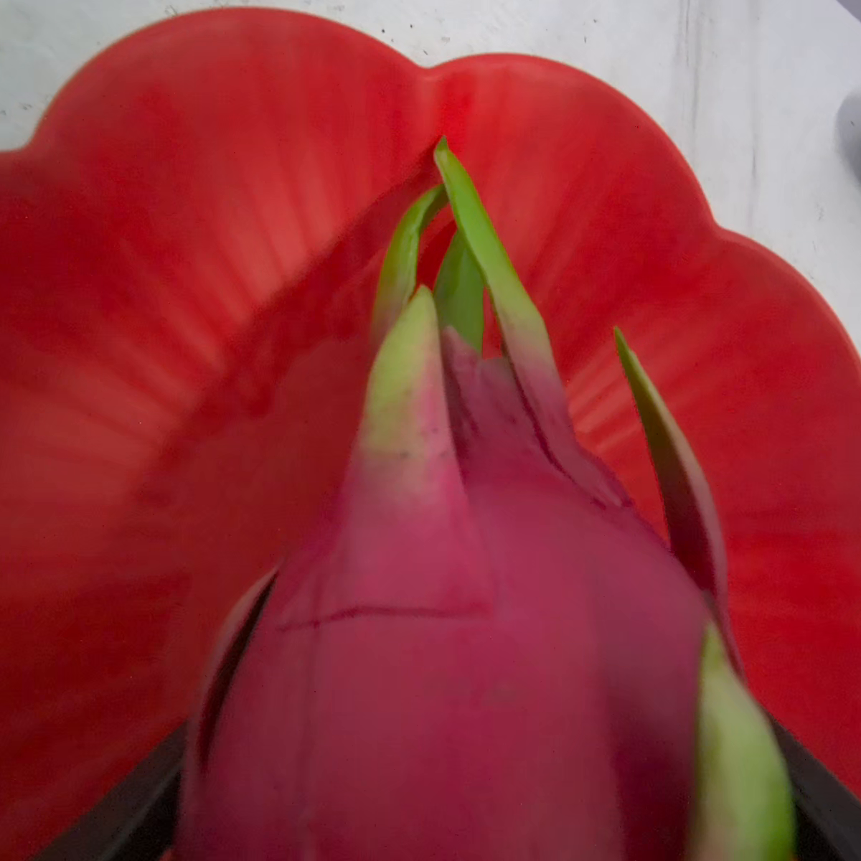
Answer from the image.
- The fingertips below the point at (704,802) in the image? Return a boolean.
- False
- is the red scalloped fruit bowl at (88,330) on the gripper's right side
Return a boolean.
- False
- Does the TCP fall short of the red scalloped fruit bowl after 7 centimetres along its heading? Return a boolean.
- False
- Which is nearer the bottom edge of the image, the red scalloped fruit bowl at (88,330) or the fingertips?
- The fingertips
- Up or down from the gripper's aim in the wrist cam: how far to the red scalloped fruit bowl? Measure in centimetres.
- 5.5 centimetres up
